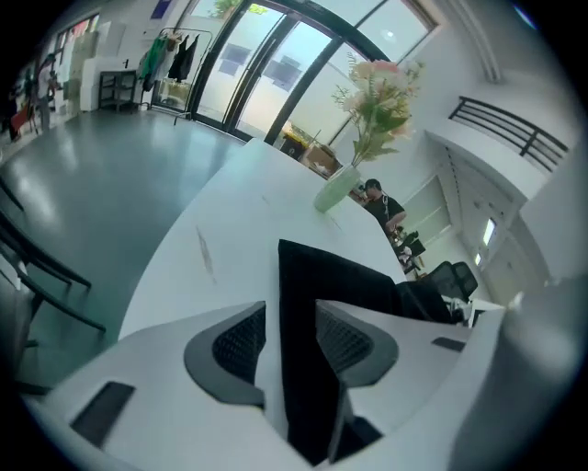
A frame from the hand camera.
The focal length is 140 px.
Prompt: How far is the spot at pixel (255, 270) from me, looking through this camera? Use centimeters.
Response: approx. 15.3cm

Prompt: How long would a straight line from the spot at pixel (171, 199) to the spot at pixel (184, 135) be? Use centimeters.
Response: approx. 135.9cm

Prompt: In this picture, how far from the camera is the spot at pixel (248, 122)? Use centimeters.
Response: approx. 203.8cm

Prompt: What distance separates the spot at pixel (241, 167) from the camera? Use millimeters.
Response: approx. 263mm

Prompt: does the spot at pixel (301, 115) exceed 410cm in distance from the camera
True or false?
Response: false

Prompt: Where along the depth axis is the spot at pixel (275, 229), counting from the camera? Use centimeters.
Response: approx. 21.2cm

